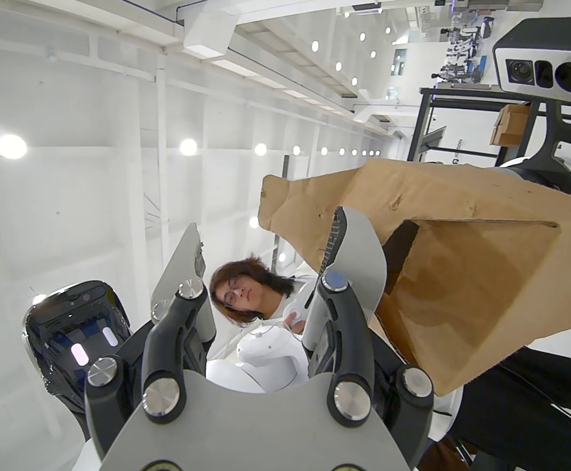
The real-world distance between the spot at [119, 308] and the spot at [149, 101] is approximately 412.6 cm.
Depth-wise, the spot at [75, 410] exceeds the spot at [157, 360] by 30.9 cm.
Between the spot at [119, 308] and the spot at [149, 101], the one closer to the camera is the spot at [119, 308].
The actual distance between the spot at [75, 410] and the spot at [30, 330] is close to 14.5 cm.
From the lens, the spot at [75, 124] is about 298.8 cm away.
